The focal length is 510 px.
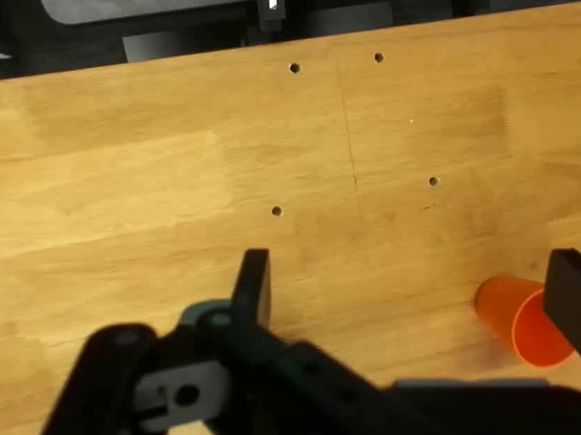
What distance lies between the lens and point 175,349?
11.3 cm

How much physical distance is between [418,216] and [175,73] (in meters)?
0.263

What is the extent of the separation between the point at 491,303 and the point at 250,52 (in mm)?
330

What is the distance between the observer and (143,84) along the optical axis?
45.3 cm

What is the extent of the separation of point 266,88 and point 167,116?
9.1 cm

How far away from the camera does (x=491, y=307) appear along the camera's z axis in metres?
0.493

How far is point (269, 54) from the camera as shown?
1.527ft

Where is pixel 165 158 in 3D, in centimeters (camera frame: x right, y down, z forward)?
(-11.0, -5.2, 46.3)

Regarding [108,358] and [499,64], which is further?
[499,64]

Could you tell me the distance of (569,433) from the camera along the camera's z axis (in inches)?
3.24

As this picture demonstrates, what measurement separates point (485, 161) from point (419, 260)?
120mm

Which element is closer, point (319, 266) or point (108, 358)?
point (108, 358)

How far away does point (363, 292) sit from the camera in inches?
19.84

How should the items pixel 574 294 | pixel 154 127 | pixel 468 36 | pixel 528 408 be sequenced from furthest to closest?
pixel 468 36 → pixel 154 127 → pixel 574 294 → pixel 528 408

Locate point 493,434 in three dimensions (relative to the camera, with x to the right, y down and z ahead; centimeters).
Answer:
(3.3, 3.5, 8.3)

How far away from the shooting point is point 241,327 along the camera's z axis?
0.113 meters

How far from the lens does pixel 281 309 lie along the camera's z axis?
1.625 ft

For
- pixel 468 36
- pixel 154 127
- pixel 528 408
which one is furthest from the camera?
pixel 468 36

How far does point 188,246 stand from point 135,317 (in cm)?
8.0

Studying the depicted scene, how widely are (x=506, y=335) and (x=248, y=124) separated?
12.13 inches

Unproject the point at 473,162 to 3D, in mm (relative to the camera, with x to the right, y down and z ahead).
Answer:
(182, -55, 503)

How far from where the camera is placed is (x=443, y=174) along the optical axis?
1.642 feet
